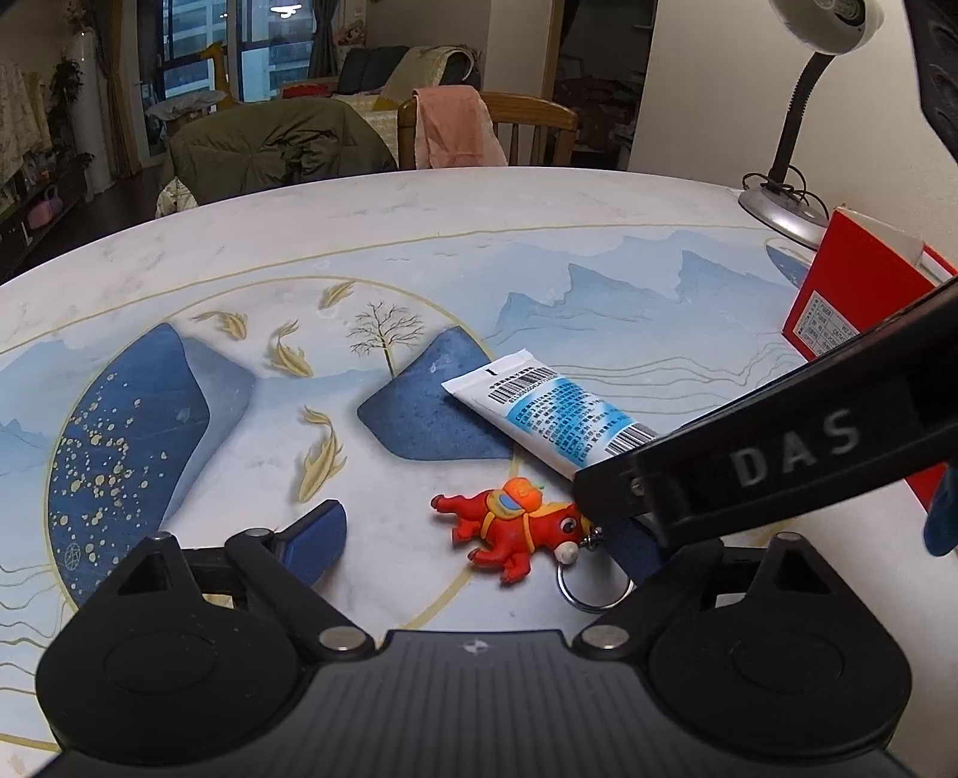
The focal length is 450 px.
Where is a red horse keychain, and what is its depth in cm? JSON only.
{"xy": [510, 517], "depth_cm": 15.1}
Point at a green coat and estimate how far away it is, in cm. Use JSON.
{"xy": [251, 147], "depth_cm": 86.3}
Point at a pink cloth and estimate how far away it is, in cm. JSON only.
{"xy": [454, 125], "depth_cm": 89.5}
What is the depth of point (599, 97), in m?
3.216
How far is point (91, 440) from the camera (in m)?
0.171
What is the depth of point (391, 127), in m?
1.502
